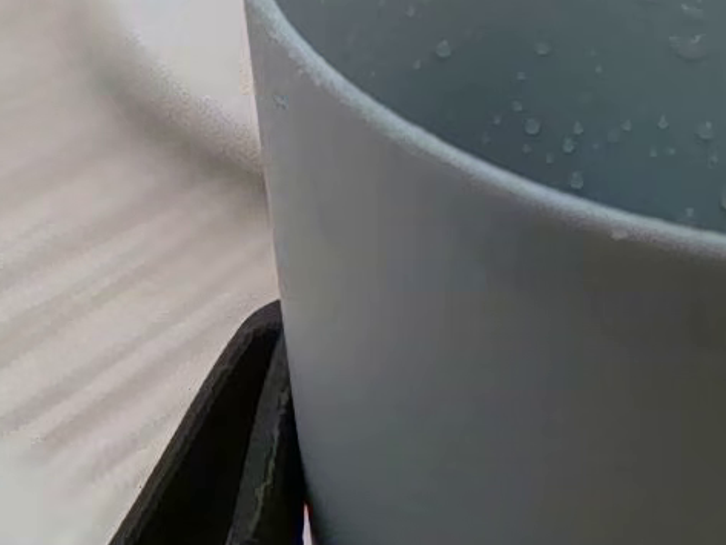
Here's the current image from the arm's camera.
Prompt: Which is further into the scene, the spot at (x=557, y=51) or the spot at (x=318, y=459)?
Response: the spot at (x=557, y=51)

Prompt: Which is further into the scene, the spot at (x=19, y=510) or the spot at (x=633, y=177)?
Response: the spot at (x=19, y=510)

Prompt: From the camera's point of view, is the spot at (x=580, y=303) more than 140 mm away?
Response: no

Prompt: What is the distance between the camera and the spot at (x=613, y=355)?
Response: 64 mm

Prompt: Estimate how far from the lens the spot at (x=386, y=404) is.
Response: 81 mm

Prompt: distance from the spot at (x=318, y=459) to the spot at (x=19, y=510)?
Response: 129 mm

